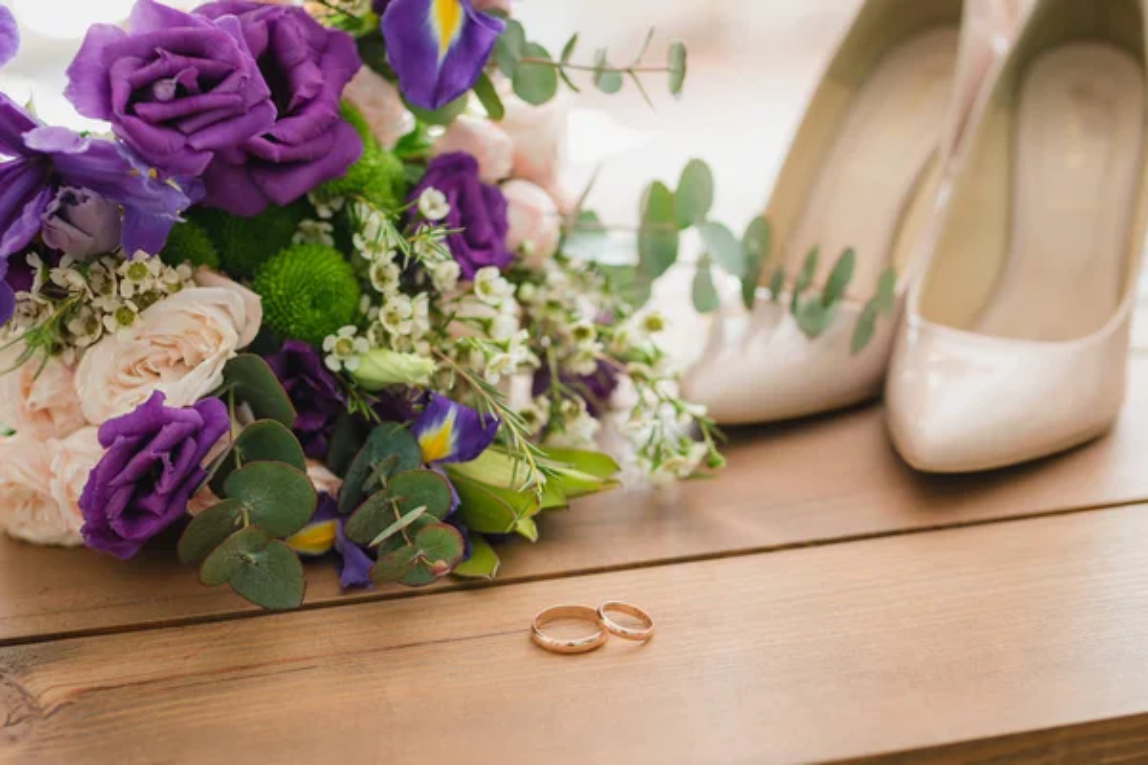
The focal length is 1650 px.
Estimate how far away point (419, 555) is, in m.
0.473
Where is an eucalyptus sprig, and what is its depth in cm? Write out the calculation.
Location: (553, 71)
Edge pixels: (475, 88), (685, 67)
Span in the image = sqrt((685 - 475)^2 + (88 - 67)^2) = 211 px
Real span: about 7.0 cm
Distance from the camera = focal length * real span / span in the image = 1650 * 7.0 / 211 = 54.7 cm
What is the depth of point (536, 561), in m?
0.507
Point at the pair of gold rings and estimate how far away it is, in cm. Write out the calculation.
Location: (597, 624)
Edge pixels: (530, 633), (653, 620)
Span in the image = sqrt((653 - 530)^2 + (633 - 620)^2) = 124 px
Real span: about 3.5 cm
Distance from the camera = focal length * real span / span in the image = 1650 * 3.5 / 124 = 46.6 cm
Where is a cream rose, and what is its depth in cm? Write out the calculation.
Location: (165, 354)
Edge pixels: (81, 400), (245, 306)
Span in the image = sqrt((245 - 81)^2 + (400 - 306)^2) = 189 px
Real span: about 5.4 cm
Distance from the camera = focal length * real span / span in the image = 1650 * 5.4 / 189 = 47.1 cm
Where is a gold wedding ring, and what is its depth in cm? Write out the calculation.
Location: (573, 641)
Edge pixels: (530, 628), (609, 635)
Span in the image = sqrt((609 - 530)^2 + (635 - 628)^2) = 79 px
Real span: about 2.2 cm
Distance from the camera = focal length * real span / span in the image = 1650 * 2.2 / 79 = 45.9 cm
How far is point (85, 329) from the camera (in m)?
0.474
